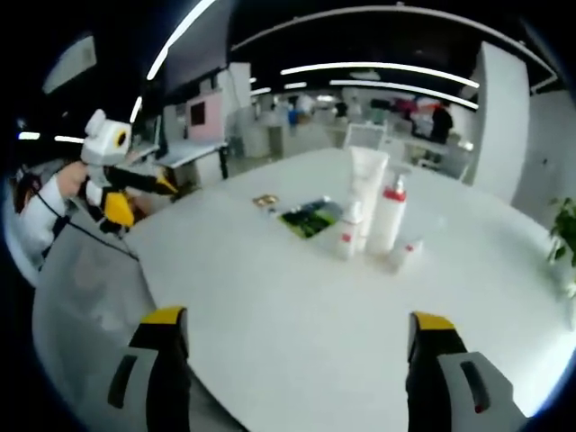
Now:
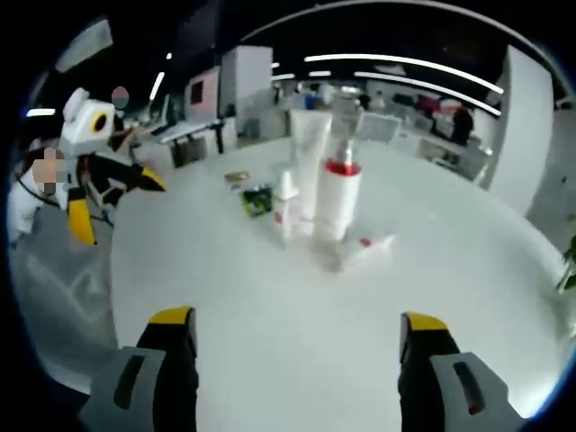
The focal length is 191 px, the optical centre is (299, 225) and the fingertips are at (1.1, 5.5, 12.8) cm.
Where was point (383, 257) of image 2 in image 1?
[419, 259]
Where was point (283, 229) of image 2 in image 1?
[350, 247]
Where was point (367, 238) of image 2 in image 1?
[409, 244]
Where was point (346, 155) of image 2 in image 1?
[398, 185]
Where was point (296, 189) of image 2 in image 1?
[362, 214]
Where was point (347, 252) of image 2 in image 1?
[400, 258]
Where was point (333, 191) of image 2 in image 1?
[388, 213]
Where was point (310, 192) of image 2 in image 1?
[368, 215]
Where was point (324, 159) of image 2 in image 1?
[381, 189]
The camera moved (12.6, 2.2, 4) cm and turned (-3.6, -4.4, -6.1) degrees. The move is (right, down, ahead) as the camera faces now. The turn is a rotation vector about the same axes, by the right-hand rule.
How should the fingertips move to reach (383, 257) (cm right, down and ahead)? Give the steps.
Match in image 1: (419, 259)
Lens distortion: too large to triangulate
Depth ~ 26.9 cm
Right of the camera ~ 12.7 cm
Down from the camera ~ 4.9 cm
Offset = (right, down, depth) - fingertips = (12.7, 4.9, 26.9) - (1.1, 5.5, 12.8) = (11.6, -0.6, 14.1) cm
Between the fingers? no
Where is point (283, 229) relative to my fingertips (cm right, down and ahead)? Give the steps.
Match in image 1: (350, 247)
Lens distortion: small
Without the rotation = (350, 247) rotated by (3.6, 4.4, 6.1) degrees = (364, 241)
Parallax in x = 364 - 283 = 81 px
Pixels from centre = 364 - 299 = 65 px
Depth = (focal length * move right - pixels from centre * move ahead) / parallax = (191 * 12.6 - 65 * 4) / 81 = (2406.6 - 260) / 81 = 2146.6 / 81 = 26.5 cm
Right of the camera = (x - centre x) * depth / focal length = (283 - 299) * 26.5 / 191 = -2.2 cm
Down from the camera = (y - centre y) * depth / focal length = (229 - 225) * 26.5 / 191 = 0.6 cm
Offset = (right, down, depth) - fingertips = (-2.2, 0.6, 26.5) - (1.1, 5.5, 12.8) = (-3.3, -4.9, 13.7) cm
Between the fingers? no
